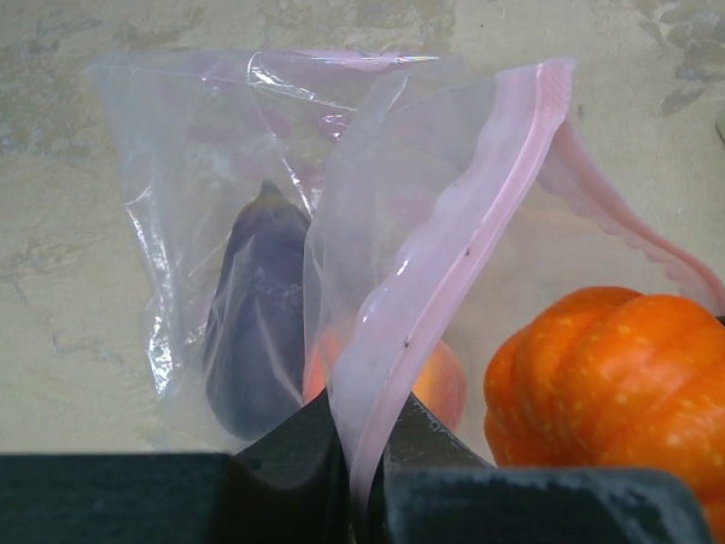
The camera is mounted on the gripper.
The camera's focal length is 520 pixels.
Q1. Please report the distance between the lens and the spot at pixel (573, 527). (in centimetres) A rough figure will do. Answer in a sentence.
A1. The spot at pixel (573, 527) is at a depth of 3 cm.

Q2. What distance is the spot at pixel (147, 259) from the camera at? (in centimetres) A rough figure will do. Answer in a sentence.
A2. Seen from the camera, the spot at pixel (147, 259) lies at a depth of 37 cm.

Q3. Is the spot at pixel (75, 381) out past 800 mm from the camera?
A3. Nope

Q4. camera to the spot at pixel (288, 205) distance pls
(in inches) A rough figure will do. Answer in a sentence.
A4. Along the camera's viewing axis, the spot at pixel (288, 205) is 13 in out.

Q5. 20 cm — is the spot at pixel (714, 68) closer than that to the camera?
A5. Nope

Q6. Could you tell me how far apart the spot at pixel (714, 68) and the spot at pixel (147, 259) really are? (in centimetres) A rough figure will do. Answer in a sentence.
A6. The distance separating the spot at pixel (714, 68) and the spot at pixel (147, 259) is roughly 41 cm.

